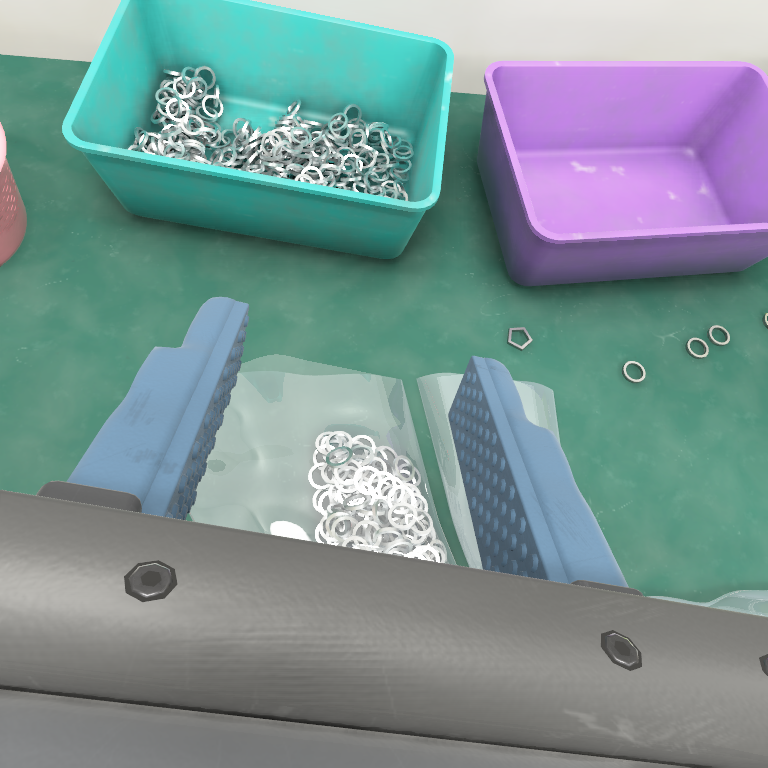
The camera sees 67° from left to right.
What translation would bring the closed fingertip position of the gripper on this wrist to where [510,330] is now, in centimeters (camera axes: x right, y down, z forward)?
(11.3, -3.9, 33.4)

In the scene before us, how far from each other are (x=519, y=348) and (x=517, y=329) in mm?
17

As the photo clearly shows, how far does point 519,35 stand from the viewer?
0.627m

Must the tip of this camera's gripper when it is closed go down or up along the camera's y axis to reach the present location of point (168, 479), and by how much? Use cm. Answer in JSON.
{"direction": "down", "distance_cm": 2.0}

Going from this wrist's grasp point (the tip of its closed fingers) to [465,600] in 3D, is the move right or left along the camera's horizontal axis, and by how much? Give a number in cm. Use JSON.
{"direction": "right", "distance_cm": 1.7}

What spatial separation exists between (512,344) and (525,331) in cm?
1.8

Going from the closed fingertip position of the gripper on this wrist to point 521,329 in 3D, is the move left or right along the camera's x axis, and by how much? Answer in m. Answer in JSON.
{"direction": "right", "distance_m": 0.123}

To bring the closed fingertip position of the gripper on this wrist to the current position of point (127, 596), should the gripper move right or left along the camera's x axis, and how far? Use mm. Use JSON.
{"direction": "left", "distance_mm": 16}

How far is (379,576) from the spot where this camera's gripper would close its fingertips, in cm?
9.3

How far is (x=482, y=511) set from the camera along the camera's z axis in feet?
0.400

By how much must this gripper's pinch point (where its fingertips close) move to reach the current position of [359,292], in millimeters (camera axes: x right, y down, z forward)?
(-13, -71, 335)

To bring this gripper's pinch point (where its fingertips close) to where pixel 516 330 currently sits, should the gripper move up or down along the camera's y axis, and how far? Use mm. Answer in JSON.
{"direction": "up", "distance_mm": 39}

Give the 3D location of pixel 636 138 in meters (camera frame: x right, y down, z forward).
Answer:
(0.250, -0.243, 0.579)

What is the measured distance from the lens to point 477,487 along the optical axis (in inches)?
4.95

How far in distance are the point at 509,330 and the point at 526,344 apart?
0.018m

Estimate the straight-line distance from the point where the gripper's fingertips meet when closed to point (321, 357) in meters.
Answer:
0.310

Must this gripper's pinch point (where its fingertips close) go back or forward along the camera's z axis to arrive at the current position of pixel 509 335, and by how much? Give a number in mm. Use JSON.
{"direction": "forward", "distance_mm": 332}

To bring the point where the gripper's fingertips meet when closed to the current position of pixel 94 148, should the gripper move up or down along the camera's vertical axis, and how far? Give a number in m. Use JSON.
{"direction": "up", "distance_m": 0.156}

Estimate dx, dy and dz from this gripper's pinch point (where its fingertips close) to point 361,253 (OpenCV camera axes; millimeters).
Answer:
(-11, -105, 340)

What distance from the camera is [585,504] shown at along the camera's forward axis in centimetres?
10.8
